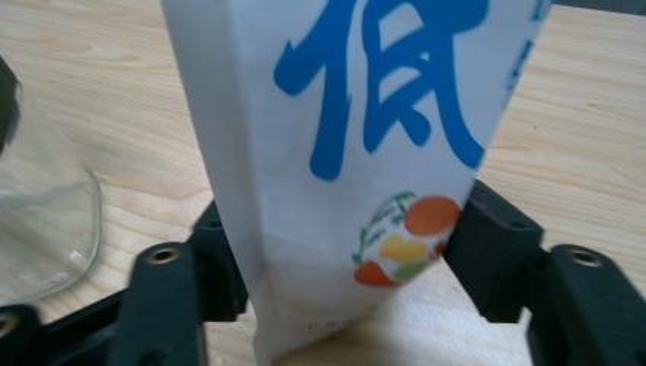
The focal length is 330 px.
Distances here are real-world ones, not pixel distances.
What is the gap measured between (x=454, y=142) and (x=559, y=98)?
0.758ft

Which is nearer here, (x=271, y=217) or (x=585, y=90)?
(x=271, y=217)

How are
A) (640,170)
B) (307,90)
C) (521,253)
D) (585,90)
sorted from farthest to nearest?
(585,90)
(640,170)
(521,253)
(307,90)

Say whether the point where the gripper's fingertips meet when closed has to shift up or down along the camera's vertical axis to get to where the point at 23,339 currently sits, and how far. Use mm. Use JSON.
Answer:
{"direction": "down", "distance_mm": 19}

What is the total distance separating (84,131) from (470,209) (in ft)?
0.766

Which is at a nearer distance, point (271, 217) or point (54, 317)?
point (271, 217)

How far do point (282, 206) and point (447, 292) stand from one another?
0.355 ft

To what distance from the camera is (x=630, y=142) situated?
20.2cm

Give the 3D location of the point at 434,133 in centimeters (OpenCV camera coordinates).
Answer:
(1.9, -0.9, 5.7)

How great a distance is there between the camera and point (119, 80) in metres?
0.250

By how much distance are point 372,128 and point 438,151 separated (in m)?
0.014

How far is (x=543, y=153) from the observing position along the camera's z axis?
19.7 cm

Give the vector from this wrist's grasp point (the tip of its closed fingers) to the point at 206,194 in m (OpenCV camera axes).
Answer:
(-0.071, 0.000, 0.066)

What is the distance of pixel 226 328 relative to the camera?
13.3 centimetres

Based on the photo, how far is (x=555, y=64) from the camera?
0.260m

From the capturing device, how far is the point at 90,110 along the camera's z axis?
0.226 m

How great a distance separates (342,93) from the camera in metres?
0.050

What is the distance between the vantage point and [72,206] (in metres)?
0.173

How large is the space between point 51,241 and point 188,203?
0.214 feet

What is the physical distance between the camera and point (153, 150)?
0.658 ft

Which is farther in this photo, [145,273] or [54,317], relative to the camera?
[54,317]

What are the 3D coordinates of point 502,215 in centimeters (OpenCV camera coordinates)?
(4.1, 0.8, 7.5)

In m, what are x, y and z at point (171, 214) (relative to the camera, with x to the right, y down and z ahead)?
(-0.078, 0.016, 0.170)

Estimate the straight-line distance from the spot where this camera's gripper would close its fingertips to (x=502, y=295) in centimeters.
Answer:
5.3

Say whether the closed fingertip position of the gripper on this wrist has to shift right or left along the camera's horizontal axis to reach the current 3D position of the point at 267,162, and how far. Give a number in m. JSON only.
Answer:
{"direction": "left", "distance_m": 0.018}

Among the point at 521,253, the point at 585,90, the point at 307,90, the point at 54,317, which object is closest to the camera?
the point at 307,90

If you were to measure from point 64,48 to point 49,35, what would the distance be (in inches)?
1.26
